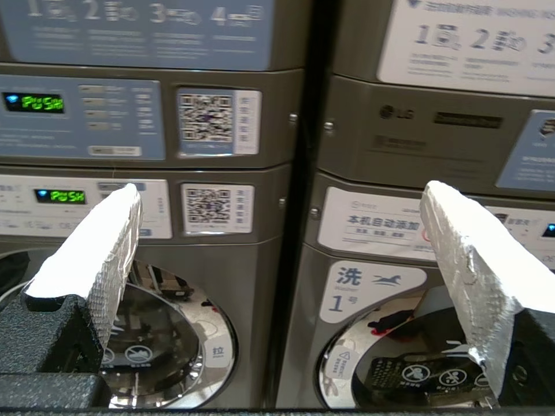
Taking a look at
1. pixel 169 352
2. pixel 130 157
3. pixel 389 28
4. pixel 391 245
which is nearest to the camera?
pixel 389 28

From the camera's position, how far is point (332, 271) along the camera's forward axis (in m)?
0.598

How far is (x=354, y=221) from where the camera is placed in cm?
54.1

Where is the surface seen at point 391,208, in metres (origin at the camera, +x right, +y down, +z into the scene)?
(0.154, 0.001, 0.526)

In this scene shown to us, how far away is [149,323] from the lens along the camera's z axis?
2.252 feet

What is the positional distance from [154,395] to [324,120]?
27.01 inches

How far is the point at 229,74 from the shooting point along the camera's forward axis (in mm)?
432

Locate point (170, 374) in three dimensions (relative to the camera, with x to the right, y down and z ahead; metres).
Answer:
(-0.226, 0.349, 0.774)

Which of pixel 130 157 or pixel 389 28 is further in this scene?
pixel 130 157

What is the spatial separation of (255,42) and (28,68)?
254 mm

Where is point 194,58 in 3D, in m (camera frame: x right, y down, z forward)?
(-0.093, -0.167, 0.416)

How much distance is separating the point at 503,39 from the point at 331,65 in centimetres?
17.5

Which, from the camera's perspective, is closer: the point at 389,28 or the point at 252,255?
the point at 389,28

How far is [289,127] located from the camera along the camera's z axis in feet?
1.639

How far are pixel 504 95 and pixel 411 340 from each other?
0.457 meters

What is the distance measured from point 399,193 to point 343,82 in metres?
0.166

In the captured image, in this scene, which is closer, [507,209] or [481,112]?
[481,112]

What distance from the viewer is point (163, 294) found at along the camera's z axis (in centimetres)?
64.0

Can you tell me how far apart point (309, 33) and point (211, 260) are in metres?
0.355

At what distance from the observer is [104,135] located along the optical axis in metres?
0.452

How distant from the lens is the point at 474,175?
1.614ft

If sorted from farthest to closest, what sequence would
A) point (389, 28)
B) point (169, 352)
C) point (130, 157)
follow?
point (169, 352) > point (130, 157) > point (389, 28)

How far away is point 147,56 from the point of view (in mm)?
408
